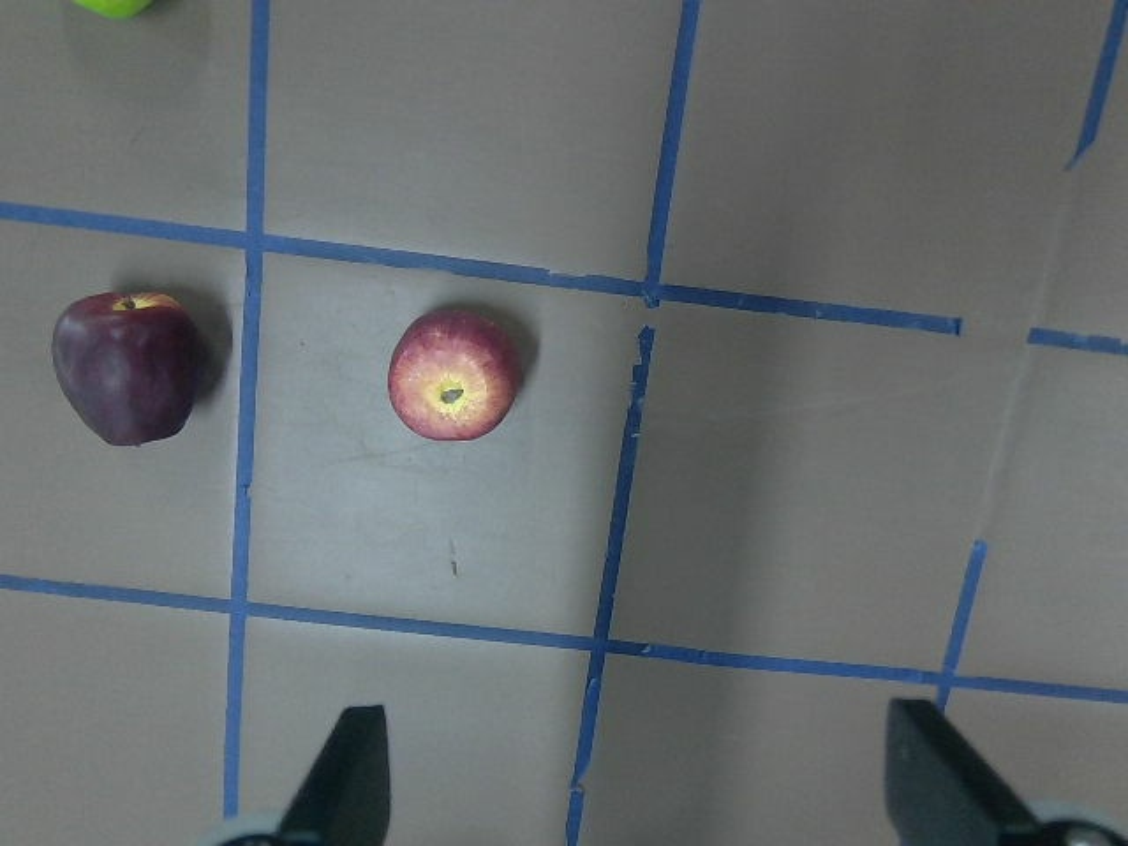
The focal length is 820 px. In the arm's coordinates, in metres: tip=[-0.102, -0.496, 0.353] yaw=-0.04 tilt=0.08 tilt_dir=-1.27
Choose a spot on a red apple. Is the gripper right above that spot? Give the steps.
Red apple: at (457, 371)
Going straight down, the gripper lands at: (577, 412)
Error right in the picture ≈ -0.066 m
Error up in the picture ≈ 0.035 m
Picture right, in the arm's axes = (cos(yaw), sin(yaw)) = (cos(-0.04), sin(-0.04)) = (0.999, -0.040)
Picture up, in the arm's axes = (-sin(yaw), cos(yaw)) = (0.040, 0.999)
Move = error right × picture right + error up × picture up = -0.066 × (0.999, -0.040) + 0.035 × (0.040, 0.999) = (-0.065, 0.038) m
Goal = tip + move = (-0.102, -0.496) + (-0.065, 0.038) = (-0.167, -0.458) m
Length of the move = √((-0.065)² + 0.038²) = 0.075 m
Lined up (within 0.02 m)? 0.075 ≥ 0.02, so no
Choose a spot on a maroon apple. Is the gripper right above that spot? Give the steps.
Maroon apple: at (124, 363)
Going straight down, the gripper lands at: (577, 412)
Error right in the picture ≈ -0.244 m
Error up in the picture ≈ 0.044 m
Picture right, in the arm's axes = (cos(yaw), sin(yaw)) = (cos(-0.04), sin(-0.04)) = (0.999, -0.040)
Picture up, in the arm's axes = (-sin(yaw), cos(yaw)) = (0.040, 0.999)
Move = error right × picture right + error up × picture up = -0.244 × (0.999, -0.040) + 0.044 × (0.040, 0.999) = (-0.242, 0.054) m
Goal = tip + move = (-0.102, -0.496) + (-0.242, 0.054) = (-0.344, -0.442) m
Length of the move = √((-0.242)² + 0.054²) = 0.248 m
Lined up (within 0.02 m)? 0.248 ≥ 0.02, so no
